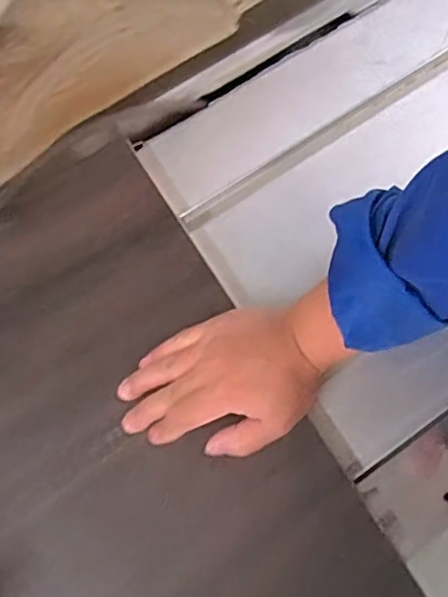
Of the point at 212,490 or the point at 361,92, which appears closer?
the point at 212,490

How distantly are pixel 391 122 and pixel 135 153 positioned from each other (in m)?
0.25

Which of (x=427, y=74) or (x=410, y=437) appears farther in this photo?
(x=427, y=74)

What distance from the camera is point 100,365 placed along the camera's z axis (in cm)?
52.8

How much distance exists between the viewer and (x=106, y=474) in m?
0.52

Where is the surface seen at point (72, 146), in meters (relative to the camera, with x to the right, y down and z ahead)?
(-0.140, -0.151, 0.594)

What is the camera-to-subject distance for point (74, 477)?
0.52 metres

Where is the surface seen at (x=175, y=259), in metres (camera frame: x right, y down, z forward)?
(-0.038, -0.037, 0.533)

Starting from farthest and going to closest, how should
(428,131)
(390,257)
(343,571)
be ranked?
1. (428,131)
2. (343,571)
3. (390,257)

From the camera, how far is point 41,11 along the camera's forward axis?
0.41 metres

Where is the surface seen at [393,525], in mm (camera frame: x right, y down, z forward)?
(143, 186, 480)

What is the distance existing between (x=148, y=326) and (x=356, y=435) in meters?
0.20

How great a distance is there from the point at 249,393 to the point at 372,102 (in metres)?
0.32

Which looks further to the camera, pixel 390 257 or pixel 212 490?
pixel 212 490

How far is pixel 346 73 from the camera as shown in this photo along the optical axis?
0.57 metres

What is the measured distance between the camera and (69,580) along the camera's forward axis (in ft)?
1.67

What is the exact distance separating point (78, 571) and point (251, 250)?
29.2 centimetres

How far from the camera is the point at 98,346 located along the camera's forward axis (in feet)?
1.73

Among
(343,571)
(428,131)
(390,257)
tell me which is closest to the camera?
(390,257)

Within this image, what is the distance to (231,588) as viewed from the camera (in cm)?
49.6

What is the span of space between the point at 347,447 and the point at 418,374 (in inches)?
3.50

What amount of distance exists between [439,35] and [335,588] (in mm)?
533

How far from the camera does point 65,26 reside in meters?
0.41
